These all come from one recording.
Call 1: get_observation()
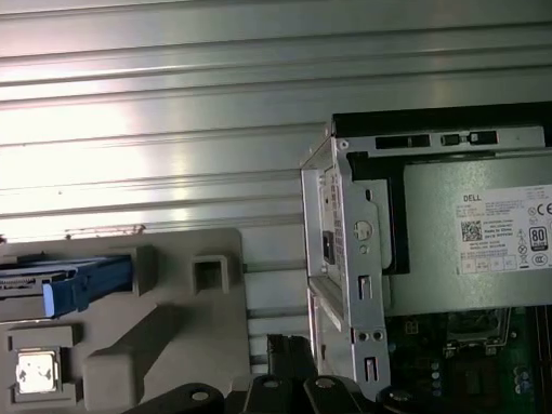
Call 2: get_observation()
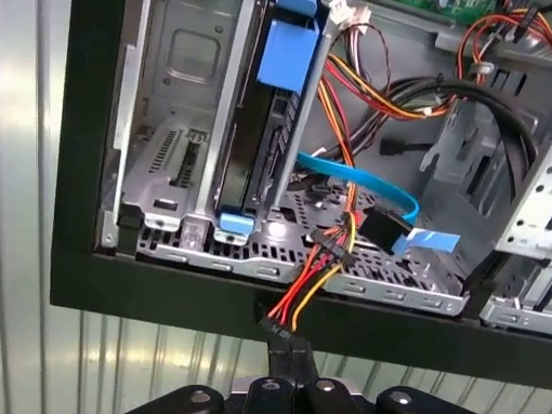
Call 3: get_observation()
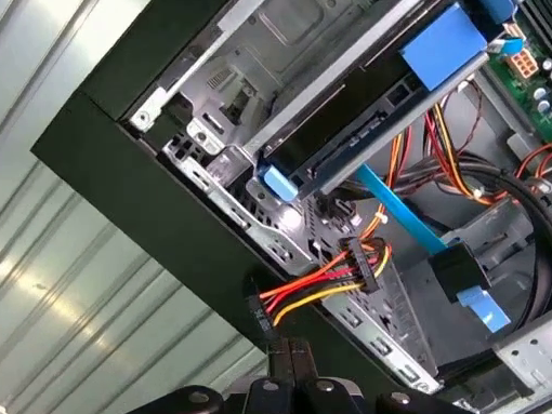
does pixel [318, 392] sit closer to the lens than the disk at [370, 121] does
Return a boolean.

True

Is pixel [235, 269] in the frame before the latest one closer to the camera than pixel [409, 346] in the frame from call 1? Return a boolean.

True

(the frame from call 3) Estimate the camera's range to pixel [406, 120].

18.2 cm

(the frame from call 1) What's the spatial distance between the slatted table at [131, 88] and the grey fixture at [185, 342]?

22.7 cm

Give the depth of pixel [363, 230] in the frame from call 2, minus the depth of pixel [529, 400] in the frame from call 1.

-19.3 cm

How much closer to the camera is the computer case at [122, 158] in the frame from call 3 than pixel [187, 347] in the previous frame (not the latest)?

29.5 cm

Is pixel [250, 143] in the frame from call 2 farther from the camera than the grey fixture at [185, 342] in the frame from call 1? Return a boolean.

False

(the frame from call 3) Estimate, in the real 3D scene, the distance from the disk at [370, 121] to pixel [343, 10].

15.7 cm

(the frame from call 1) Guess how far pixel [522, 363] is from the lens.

36.2 cm

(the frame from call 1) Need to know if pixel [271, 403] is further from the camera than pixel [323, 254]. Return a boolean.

False

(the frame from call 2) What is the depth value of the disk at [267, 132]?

20.0 cm

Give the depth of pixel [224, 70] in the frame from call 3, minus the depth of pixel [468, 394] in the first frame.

-8.0 cm

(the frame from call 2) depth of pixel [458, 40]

32.2 cm

